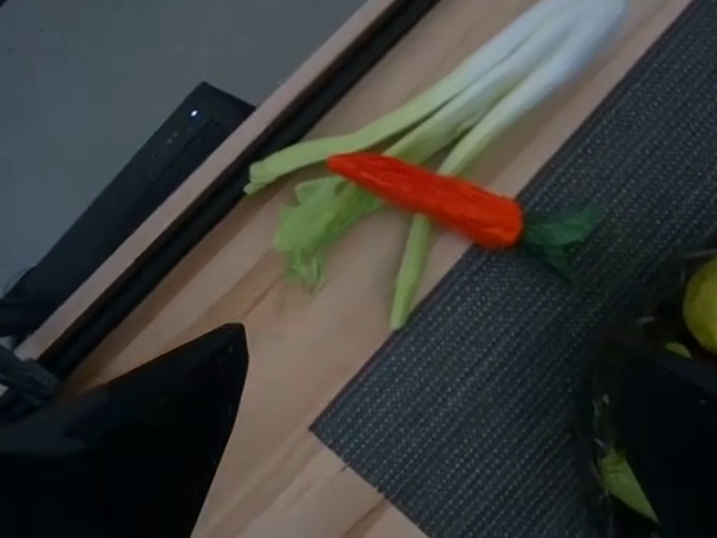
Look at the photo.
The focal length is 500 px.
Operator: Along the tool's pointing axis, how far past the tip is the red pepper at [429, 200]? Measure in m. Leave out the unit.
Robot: 0.237
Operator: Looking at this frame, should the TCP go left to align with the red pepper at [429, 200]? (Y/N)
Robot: N
